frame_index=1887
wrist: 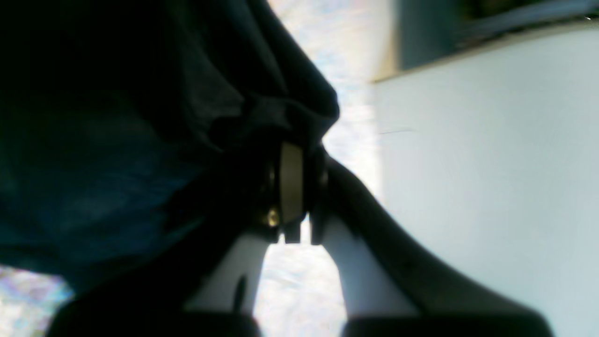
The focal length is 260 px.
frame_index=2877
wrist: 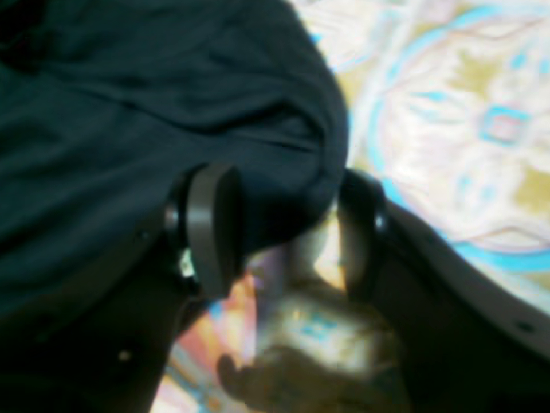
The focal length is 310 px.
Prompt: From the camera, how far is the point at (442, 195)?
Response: 0.105 metres

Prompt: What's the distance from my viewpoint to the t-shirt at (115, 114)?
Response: 0.150 metres

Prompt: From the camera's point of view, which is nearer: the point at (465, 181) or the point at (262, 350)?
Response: The point at (465, 181)

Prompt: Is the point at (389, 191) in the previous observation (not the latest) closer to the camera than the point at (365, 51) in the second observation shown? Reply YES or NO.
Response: NO

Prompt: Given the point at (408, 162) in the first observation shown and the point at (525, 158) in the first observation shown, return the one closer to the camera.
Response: The point at (525, 158) in the first observation shown

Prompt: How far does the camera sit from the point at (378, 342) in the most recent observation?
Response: 0.108 metres

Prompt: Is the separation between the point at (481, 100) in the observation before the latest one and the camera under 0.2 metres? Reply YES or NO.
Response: NO

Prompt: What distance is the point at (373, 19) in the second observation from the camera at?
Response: 0.125 metres

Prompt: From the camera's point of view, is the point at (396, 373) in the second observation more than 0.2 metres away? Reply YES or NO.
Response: NO

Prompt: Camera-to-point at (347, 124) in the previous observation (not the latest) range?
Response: 0.437 metres

